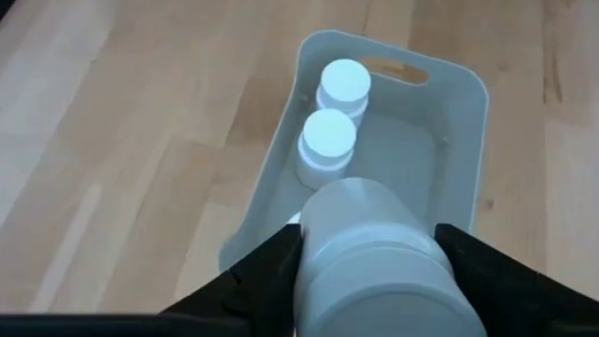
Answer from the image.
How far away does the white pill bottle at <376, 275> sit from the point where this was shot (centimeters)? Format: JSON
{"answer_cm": 7.0}

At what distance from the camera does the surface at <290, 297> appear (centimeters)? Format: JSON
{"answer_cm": 8.7}

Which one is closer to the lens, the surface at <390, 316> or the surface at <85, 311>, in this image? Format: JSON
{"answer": "surface at <390, 316>"}

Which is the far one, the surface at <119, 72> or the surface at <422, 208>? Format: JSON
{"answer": "surface at <119, 72>"}

